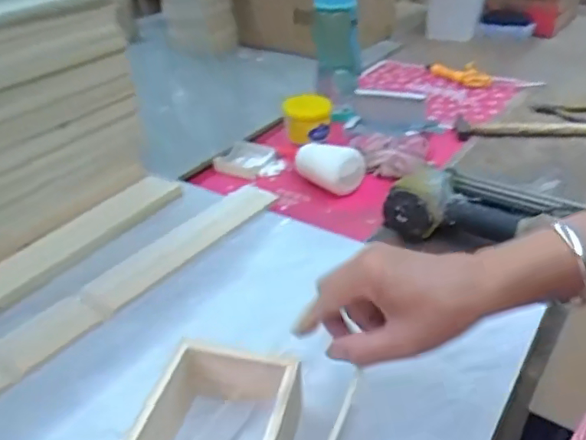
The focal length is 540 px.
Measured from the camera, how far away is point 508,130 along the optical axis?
2.883 feet

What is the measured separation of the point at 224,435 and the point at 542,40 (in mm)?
1226

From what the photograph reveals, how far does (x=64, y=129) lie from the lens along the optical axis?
0.63 metres

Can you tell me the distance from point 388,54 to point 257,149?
552mm

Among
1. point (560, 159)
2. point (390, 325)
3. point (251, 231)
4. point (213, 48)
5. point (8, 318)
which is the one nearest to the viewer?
point (390, 325)

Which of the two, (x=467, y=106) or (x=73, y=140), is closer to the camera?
(x=73, y=140)

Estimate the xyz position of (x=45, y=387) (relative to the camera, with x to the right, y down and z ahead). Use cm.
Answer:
(-21.5, 14.5, 46.2)

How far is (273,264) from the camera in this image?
605 mm

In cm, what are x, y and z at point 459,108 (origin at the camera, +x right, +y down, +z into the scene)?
(30.2, -20.2, 97.1)

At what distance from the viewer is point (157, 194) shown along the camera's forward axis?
0.71 meters

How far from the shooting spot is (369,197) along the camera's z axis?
2.425 ft

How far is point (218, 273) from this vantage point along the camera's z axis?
598 millimetres

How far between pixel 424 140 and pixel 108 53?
48.1 cm

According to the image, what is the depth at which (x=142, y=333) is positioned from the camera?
1.705ft

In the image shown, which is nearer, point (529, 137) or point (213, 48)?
point (529, 137)

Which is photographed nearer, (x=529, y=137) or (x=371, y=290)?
(x=371, y=290)

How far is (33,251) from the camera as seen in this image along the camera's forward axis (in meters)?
0.61

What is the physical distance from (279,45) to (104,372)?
102.7 cm

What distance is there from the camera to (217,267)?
605 millimetres

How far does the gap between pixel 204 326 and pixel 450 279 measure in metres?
0.27

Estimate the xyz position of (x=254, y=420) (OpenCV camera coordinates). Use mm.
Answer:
(-30, 156, 417)

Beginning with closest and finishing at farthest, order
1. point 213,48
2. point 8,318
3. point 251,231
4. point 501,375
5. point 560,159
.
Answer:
point 501,375
point 8,318
point 251,231
point 560,159
point 213,48

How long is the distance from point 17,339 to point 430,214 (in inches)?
17.72
